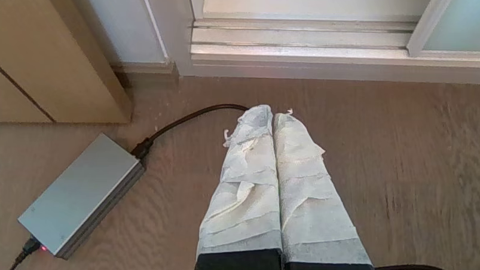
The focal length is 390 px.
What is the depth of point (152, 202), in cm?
73.3
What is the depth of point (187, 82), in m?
0.847
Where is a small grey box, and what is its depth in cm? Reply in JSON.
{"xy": [65, 213], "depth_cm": 67.5}
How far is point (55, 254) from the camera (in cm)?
64.4
